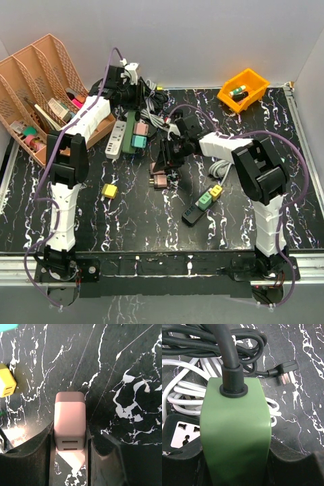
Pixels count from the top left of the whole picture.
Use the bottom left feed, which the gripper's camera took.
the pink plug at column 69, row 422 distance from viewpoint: 12cm
